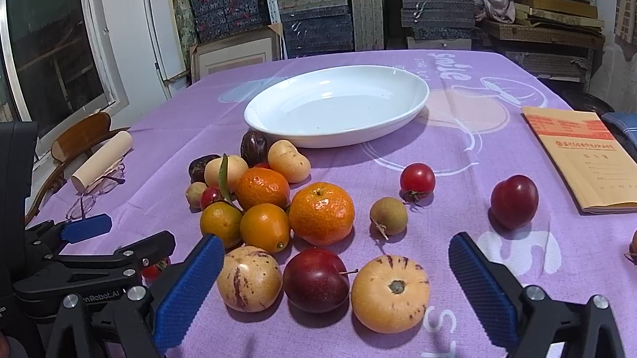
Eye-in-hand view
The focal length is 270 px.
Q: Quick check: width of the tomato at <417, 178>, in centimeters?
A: I'd estimate 3.0 centimeters.
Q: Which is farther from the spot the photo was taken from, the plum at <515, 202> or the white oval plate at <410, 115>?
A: The white oval plate is the more distant one.
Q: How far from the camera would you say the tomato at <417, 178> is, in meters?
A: It's roughly 0.215 meters from the lens.
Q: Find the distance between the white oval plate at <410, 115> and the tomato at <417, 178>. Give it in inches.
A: They're about 3.9 inches apart.
